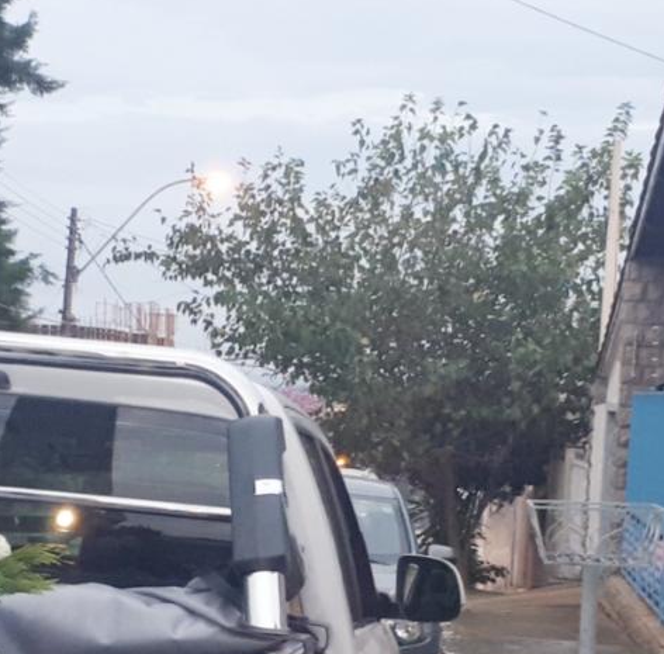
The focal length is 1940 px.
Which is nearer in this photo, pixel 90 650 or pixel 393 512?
pixel 90 650

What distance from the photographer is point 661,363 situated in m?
20.6

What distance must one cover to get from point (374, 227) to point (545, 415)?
3.42 meters

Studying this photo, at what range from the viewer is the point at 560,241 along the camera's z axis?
1048 inches

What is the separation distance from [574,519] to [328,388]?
18.5 meters

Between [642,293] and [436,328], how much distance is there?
18.0 feet

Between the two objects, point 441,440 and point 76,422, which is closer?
point 76,422

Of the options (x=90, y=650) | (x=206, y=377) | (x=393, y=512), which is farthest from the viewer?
(x=393, y=512)

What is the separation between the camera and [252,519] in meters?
3.85

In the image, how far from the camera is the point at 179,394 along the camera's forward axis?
4.91 meters

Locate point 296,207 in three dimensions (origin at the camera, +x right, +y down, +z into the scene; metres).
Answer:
(-0.50, -1.64, 26.78)

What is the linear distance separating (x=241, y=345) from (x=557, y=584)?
223 inches

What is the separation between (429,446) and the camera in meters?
26.2

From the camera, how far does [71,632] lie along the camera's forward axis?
145 inches

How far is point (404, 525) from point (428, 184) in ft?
47.0

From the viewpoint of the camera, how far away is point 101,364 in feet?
15.7

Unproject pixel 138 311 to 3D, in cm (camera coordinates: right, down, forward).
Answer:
(-494, -39, 4945)

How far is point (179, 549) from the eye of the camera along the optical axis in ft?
16.3

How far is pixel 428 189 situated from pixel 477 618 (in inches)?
354

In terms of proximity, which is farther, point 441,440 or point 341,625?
point 441,440

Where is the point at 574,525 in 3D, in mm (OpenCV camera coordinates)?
(944, 771, 7521)

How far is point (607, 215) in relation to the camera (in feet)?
89.4

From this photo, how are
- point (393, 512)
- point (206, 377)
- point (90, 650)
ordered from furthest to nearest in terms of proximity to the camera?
point (393, 512) > point (206, 377) > point (90, 650)
